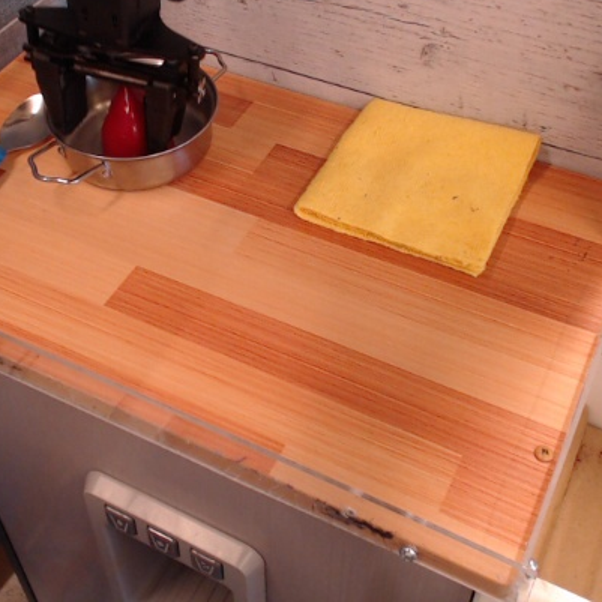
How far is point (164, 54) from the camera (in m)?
0.457
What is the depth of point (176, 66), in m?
0.467
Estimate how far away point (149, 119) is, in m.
0.480
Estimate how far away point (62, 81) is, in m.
0.487
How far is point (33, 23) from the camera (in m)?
0.470
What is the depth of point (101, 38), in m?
0.458
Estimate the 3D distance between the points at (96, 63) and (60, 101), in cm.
3.1
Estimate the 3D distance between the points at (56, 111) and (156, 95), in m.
0.066
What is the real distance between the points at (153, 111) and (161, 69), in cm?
2.3
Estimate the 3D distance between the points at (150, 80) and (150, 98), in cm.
0.9
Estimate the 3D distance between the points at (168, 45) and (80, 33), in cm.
4.5
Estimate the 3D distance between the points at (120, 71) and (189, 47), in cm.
4.2
